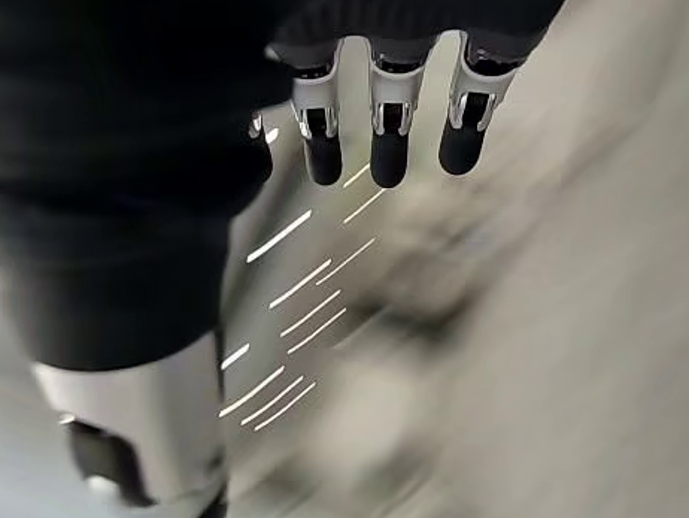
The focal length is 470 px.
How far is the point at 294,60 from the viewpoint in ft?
0.32

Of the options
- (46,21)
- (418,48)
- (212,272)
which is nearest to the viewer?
(46,21)

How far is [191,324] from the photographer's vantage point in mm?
72

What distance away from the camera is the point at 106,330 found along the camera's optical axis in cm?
6.7

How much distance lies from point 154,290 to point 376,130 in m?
0.14

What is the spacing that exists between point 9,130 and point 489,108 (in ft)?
0.54

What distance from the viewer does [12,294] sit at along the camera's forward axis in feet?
0.22

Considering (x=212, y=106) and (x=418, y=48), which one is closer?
(x=212, y=106)

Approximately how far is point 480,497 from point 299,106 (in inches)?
12.52

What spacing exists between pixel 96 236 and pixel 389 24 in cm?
5.9

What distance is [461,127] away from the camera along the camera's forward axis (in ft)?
0.61

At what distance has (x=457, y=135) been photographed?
190 mm

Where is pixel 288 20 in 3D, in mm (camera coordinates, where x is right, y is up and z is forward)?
(-8, 33, 67)

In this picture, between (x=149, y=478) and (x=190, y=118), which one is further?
(x=149, y=478)

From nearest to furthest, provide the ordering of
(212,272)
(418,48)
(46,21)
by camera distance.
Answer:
(46,21), (212,272), (418,48)

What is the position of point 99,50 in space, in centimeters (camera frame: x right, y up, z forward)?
(-2.3, 2.0, 4.6)

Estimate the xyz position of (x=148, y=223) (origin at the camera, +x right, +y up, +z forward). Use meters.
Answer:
(-0.024, 0.004, 0.058)

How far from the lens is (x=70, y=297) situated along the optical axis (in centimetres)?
6.3

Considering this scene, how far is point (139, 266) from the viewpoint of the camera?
0.06m

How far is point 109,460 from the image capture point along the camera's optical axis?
0.09 m

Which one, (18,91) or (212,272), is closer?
(18,91)
